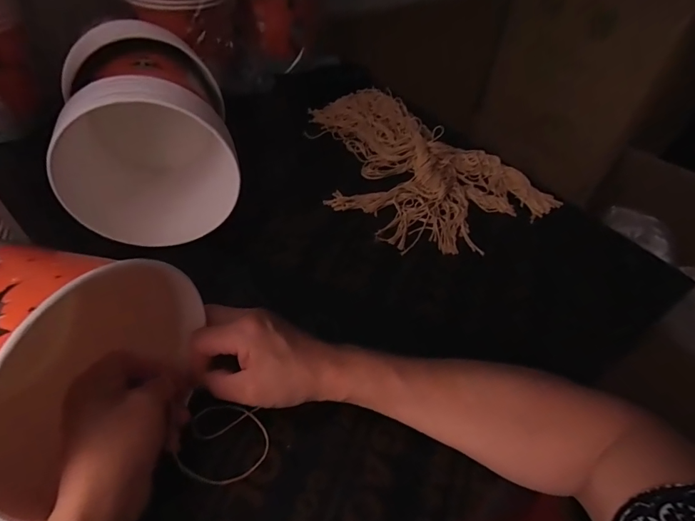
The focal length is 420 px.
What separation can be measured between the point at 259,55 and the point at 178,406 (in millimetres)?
586

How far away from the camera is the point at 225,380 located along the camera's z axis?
31.3cm

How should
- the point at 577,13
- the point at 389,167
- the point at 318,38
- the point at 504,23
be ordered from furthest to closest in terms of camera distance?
the point at 504,23, the point at 577,13, the point at 318,38, the point at 389,167

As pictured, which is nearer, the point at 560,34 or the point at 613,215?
the point at 613,215

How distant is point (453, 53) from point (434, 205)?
1.218m

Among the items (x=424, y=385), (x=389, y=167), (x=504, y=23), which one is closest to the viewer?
(x=424, y=385)

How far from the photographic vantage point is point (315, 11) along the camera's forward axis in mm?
719

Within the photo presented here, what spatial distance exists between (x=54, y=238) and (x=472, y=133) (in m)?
1.328

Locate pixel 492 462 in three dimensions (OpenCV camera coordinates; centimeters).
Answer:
(10.6, 14.7, 30.4)

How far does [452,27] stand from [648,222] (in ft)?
3.780

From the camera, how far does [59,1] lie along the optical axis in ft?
1.878

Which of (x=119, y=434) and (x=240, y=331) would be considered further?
(x=240, y=331)

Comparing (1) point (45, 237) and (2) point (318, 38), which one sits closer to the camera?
(1) point (45, 237)

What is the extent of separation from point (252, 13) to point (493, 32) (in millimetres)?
941

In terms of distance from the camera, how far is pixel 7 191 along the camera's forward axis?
1.912 ft

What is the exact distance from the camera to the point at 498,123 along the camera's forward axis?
140.6 cm

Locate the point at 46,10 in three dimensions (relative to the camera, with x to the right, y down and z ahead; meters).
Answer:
(-0.409, -0.339, 0.566)

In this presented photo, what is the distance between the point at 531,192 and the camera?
0.541 meters

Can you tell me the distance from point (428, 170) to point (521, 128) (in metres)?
0.941

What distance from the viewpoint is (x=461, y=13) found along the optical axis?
4.695 feet

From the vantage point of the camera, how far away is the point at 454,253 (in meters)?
0.480

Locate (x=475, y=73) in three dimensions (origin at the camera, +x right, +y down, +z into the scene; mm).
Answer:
(436, -638, 1420)

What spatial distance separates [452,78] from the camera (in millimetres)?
1535
